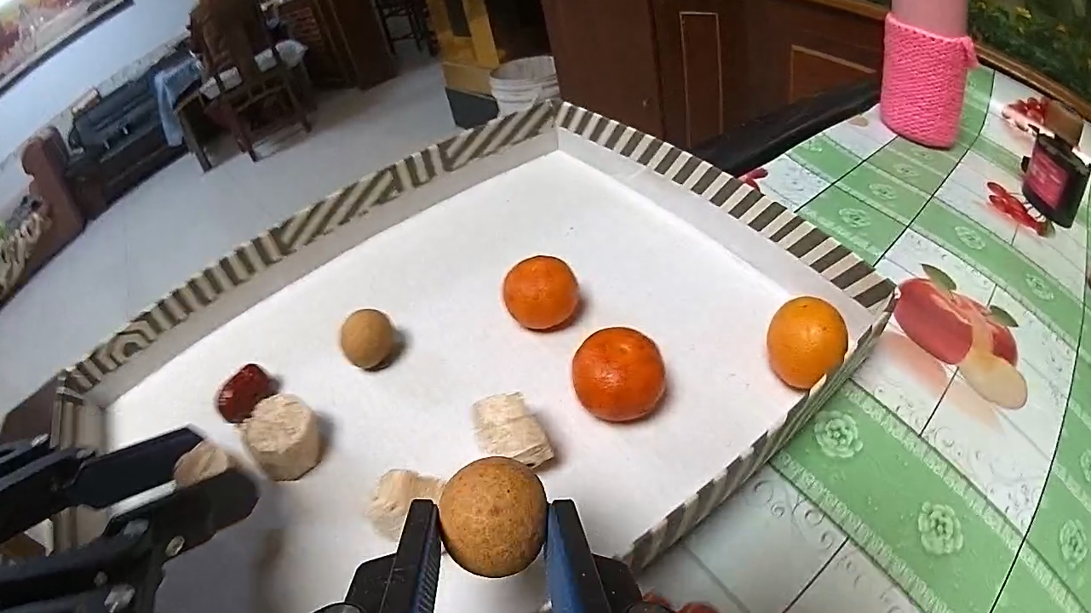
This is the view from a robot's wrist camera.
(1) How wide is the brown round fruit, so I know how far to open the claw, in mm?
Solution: 24 mm
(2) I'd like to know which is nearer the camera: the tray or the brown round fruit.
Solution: The brown round fruit
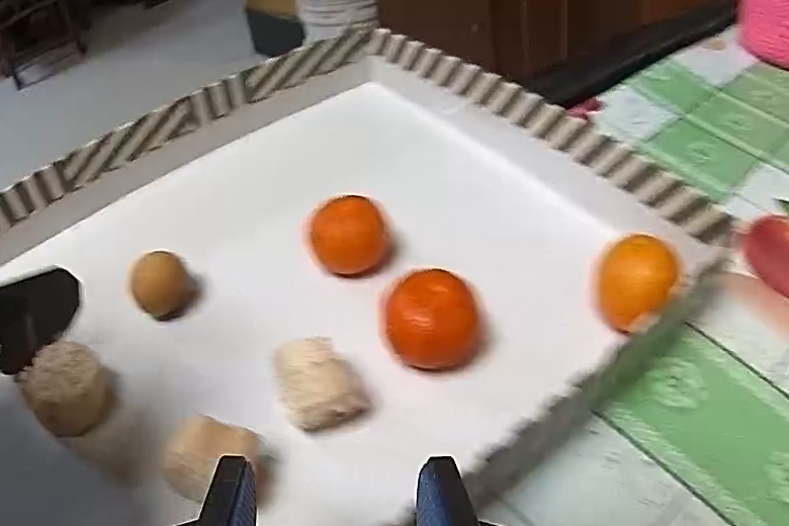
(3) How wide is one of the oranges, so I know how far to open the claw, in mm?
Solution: 33 mm
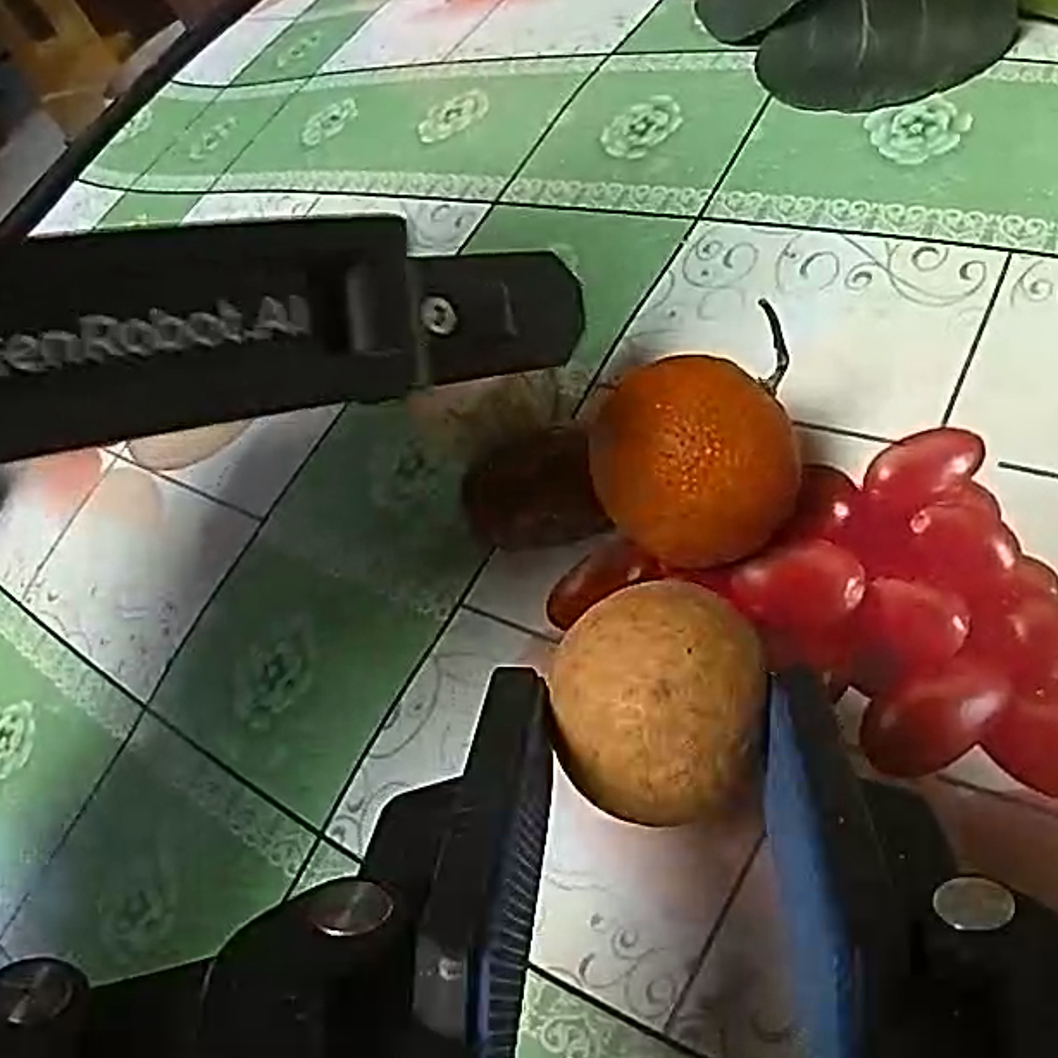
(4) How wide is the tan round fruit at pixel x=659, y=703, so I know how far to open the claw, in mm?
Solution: 24 mm
